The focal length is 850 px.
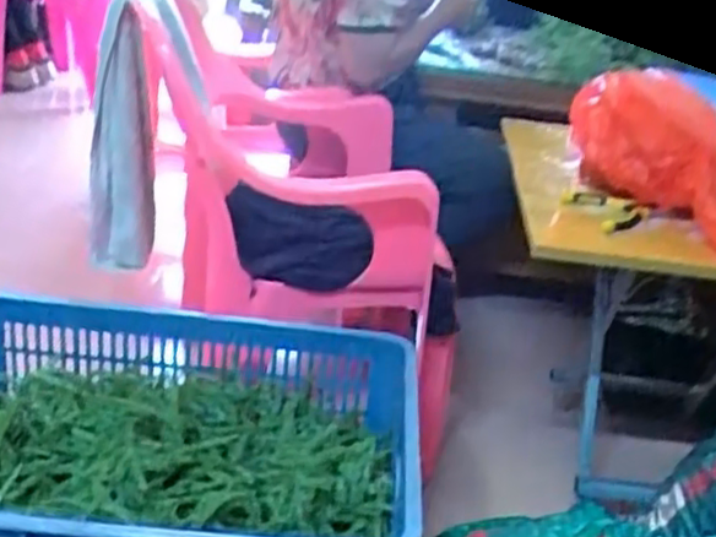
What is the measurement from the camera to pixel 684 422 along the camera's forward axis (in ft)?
4.643

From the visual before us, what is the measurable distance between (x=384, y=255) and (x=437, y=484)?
530 mm

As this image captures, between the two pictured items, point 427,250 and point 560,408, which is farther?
point 560,408

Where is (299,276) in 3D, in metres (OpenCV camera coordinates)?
(-0.089, 0.012, 1.291)

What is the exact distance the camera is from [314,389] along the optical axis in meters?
1.105

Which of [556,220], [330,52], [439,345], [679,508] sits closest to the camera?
[679,508]

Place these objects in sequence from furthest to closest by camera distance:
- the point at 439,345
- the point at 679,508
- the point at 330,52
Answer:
1. the point at 330,52
2. the point at 439,345
3. the point at 679,508

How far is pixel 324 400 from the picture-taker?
1.126m

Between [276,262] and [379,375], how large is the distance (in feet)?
0.953

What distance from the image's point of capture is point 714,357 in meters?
1.339

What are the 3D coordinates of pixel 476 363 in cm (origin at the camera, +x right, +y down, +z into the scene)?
(22.4, 18.0, 159.5)

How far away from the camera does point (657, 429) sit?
4.712 feet

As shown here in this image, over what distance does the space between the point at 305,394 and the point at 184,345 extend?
0.560 feet

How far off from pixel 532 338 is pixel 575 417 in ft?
0.658

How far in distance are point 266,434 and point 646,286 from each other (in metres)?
0.704

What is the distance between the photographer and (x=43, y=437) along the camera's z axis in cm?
105.0

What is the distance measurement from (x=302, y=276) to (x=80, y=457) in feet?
1.405

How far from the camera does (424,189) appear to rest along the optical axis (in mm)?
1032

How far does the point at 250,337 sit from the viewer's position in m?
1.079

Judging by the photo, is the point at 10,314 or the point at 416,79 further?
the point at 416,79

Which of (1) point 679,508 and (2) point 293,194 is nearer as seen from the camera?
(1) point 679,508

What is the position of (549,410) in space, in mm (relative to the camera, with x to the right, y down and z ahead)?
(331, 244, 1449)

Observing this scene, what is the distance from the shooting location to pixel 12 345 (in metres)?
1.139
